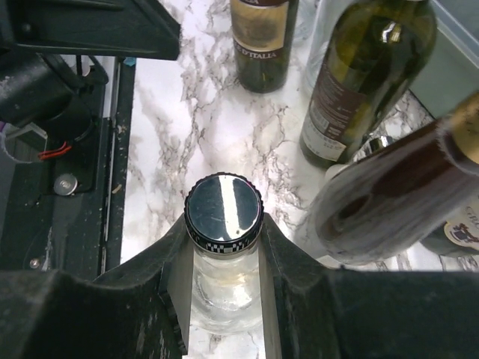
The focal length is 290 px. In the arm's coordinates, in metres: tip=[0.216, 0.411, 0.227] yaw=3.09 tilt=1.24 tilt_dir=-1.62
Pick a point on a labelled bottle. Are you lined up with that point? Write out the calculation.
Labelled bottle: pixel (223, 205)
Spot straight below the gripper: (230, 220)
Offset right in the picture ≈ -0.001 m
Offset up in the picture ≈ -0.001 m
Picture right, in the arm's axes = (cos(yaw), sin(yaw)) = (cos(3.09), sin(3.09)) = (-0.999, 0.052)
Picture up, in the arm's axes = (-sin(yaw), cos(yaw)) = (-0.052, -0.999)
Move = offset right × picture right + offset up × picture up = -0.001 × (-0.999, 0.052) + (-0.001) × (-0.052, -0.999) = (0.001, 0.001) m
Goal = tip + move = (0.216, 0.411) + (0.001, 0.001) = (0.217, 0.412) m
Length of the move = √(0.001² + 0.001²) = 0.001 m
Lined up (within 0.02 m)? 0.001 < 0.02, so yes
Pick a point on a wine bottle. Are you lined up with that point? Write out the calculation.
Wine bottle: pixel (385, 202)
Spot straight below the gripper: (230, 220)
Offset right in the picture ≈ 0.079 m
Offset up in the picture ≈ 0.007 m
Picture right, in the arm's axes = (cos(yaw), sin(yaw)) = (cos(3.09), sin(3.09)) = (-0.999, 0.052)
Picture up, in the arm's axes = (-sin(yaw), cos(yaw)) = (-0.052, -0.999)
Move = offset right × picture right + offset up × picture up = 0.079 × (-0.999, 0.052) + 0.007 × (-0.052, -0.999) = (-0.079, -0.003) m
Goal = tip + move = (0.216, 0.411) + (-0.079, -0.003) = (0.137, 0.408) m
Length of the move = √((-0.079)² + (-0.003)²) = 0.079 m
Lined up (within 0.02 m)? 0.079 ≥ 0.02, so no
